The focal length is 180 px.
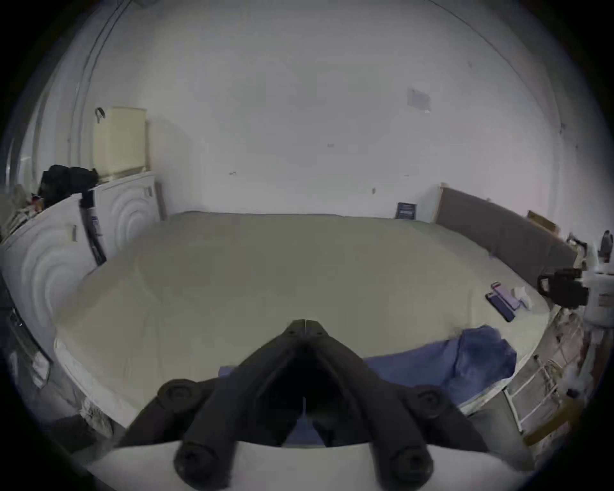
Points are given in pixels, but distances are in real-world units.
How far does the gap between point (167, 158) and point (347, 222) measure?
4.515ft

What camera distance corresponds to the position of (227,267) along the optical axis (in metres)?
0.550

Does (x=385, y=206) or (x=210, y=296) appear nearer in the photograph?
(x=210, y=296)

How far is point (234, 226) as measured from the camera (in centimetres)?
90.3

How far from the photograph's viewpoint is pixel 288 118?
3.153ft

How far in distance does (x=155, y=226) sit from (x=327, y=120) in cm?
126.1

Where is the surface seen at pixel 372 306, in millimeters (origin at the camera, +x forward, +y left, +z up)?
(434, -169, -156)

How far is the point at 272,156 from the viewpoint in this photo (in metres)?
1.067

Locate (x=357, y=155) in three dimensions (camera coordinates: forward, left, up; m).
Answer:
(1.096, -0.338, 0.614)

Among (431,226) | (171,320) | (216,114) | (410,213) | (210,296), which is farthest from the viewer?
(410,213)

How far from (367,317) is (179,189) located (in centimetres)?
142.7

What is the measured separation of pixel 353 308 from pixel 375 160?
3.552 ft

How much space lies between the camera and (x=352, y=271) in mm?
579

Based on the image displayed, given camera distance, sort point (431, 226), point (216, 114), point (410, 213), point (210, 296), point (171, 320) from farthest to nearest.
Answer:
point (410, 213)
point (431, 226)
point (216, 114)
point (210, 296)
point (171, 320)

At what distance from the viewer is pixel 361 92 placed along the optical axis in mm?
894

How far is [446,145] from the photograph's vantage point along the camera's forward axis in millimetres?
1058

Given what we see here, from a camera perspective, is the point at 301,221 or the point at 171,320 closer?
the point at 171,320

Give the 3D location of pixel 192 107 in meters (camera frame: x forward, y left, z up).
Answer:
(0.838, 0.789, 0.959)

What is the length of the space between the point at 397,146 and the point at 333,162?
0.498 m

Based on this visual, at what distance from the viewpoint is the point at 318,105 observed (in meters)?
0.933

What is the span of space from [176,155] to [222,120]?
427mm

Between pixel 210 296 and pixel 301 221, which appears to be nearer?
pixel 210 296

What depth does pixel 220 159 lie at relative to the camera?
1041mm
